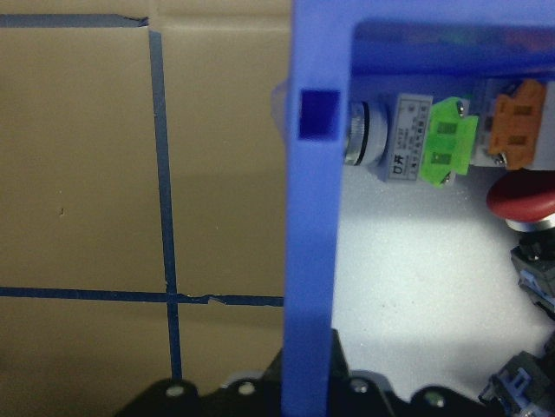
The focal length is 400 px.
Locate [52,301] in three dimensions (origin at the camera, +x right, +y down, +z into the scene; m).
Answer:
(-0.221, 0.091, 0.386)

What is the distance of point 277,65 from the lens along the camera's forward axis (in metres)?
0.323

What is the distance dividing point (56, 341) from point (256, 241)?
0.228m

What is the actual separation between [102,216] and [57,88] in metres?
0.115

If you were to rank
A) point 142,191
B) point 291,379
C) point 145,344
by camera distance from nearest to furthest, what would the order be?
point 291,379
point 142,191
point 145,344

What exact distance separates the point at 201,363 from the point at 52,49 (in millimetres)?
310

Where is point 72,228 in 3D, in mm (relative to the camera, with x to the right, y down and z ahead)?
(-191, 18, 366)

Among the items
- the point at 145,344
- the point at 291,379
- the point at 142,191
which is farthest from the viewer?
the point at 145,344

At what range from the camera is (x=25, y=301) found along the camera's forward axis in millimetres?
388

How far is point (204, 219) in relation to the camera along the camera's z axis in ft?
1.173

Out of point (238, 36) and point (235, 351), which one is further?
point (235, 351)

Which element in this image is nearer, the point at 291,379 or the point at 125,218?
the point at 291,379

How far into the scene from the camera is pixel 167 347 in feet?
1.283

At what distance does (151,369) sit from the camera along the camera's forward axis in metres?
0.398

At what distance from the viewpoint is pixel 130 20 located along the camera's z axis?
32.1 cm

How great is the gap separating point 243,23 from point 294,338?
0.287 metres

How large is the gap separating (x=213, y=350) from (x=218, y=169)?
0.580 ft

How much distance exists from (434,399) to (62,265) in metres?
0.366

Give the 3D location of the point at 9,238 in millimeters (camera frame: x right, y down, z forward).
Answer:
(-253, 28, 372)

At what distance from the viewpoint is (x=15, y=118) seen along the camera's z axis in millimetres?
345

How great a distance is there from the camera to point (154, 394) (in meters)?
0.105

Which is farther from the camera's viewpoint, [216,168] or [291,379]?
[216,168]

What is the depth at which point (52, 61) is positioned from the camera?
0.331 metres
